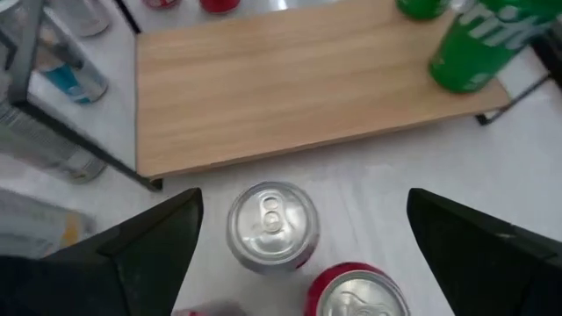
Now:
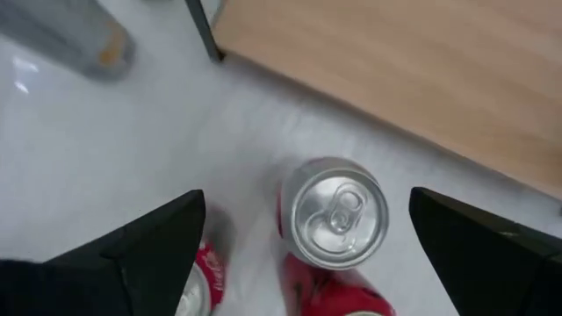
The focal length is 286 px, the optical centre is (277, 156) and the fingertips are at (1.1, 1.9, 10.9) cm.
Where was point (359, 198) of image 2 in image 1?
[276, 199]
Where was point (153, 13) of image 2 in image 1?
[97, 191]
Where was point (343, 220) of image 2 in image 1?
[274, 221]
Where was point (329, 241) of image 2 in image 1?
[275, 242]
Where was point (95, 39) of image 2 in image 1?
[55, 227]
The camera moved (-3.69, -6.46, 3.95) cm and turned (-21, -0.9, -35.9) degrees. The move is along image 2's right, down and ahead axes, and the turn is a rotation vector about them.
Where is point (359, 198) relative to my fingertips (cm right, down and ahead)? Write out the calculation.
In image 1: (276, 199)
Lens distortion: small
With the camera's turn undone = (276, 199) rotated by (21, 0.9, 35.9) degrees = (287, 92)
Parallax in y = 92 - 198 = -106 px
Pixels from centre = 92 - 156 = -64 px
Depth = (focal length × move down - pixels from centre × move ahead) / parallax = (286 × (-6.46) - (-64) × 3.95) / (-106) = (-1847.56 - (-252.8)) / (-106) = -1594.76 / (-106) = 15.0 cm
Right of the camera = (x - centre x) × depth / focal length = (359 - 277) × 15.0 / 286 = 4.3 cm
Down from the camera = (y - centre y) × depth / focal length = (198 - 156) × 15.0 / 286 = 2.2 cm
Offset = (right, down, depth) - fingertips = (4.3, 2.2, 15.0) - (1.1, 1.9, 10.9) = (3.2, 0.3, 4.1) cm
Between the fingers? no
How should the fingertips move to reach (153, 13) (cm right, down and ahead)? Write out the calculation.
In image 1: (97, 191)
Lens distortion: small
With the camera's turn undone = (97, 191) rotated by (21, 0.9, 35.9) degrees = (135, -32)
Parallax in y = -32 - 13 = -45 px
Pixels from centre = -32 - 156 = -188 px
Depth = (focal length × move down - pixels from centre × move ahead) / parallax = (286 × (-6.46) - (-188) × 3.95) / (-45) = (-1847.56 - (-742.6)) / (-45) = -1104.96 / (-45) = 24.6 cm
Right of the camera ≈ -10.9 cm
Down from the camera ≈ -12.4 cm
Offset = (right, down, depth) - fingertips = (-10.9, -12.4, 24.6) - (1.1, 1.9, 10.9) = (-12.0, -14.3, 13.7) cm
Between the fingers? no
